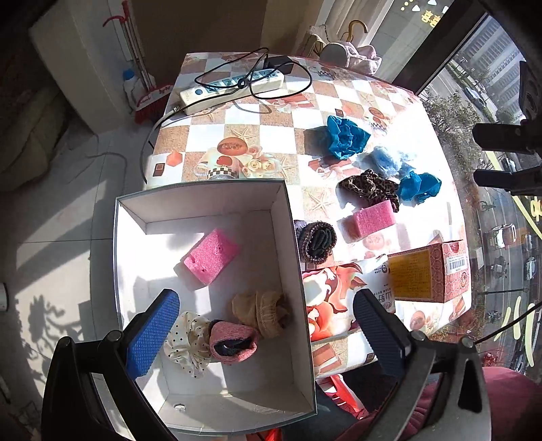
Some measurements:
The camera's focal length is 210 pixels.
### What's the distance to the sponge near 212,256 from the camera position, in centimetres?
27.2 centimeters.

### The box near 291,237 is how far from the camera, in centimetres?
Its depth is about 22.7 centimeters.

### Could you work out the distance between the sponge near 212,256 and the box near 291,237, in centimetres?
Around 11.2 centimeters.

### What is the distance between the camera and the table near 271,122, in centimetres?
36.2 centimeters.

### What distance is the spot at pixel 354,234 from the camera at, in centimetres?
33.7 centimeters, roughly.

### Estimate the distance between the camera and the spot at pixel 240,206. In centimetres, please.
The camera is 29.5 centimeters from the spot at pixel 240,206.

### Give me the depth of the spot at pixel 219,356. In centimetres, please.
The spot at pixel 219,356 sits about 20.1 centimeters away.

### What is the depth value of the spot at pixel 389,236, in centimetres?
34.7 centimeters or so.

